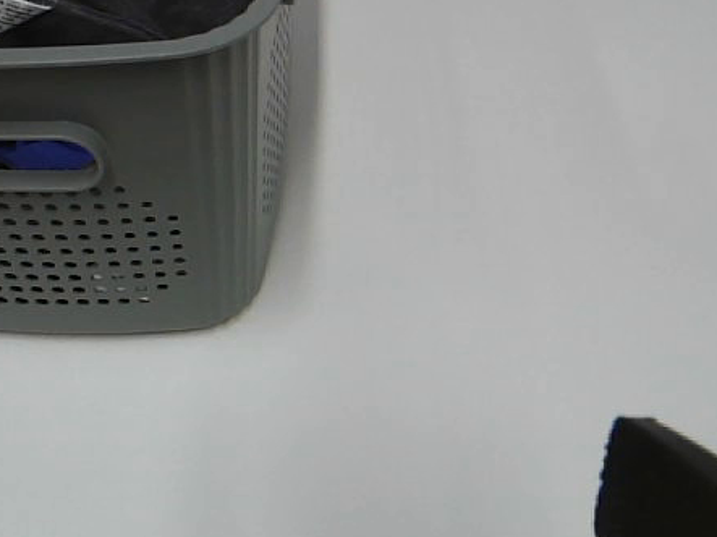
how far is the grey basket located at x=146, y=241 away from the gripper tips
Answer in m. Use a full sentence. The grey basket located at x=146, y=241 lies roughly 0.266 m from the fingertips.
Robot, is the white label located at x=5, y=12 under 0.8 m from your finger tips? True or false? True
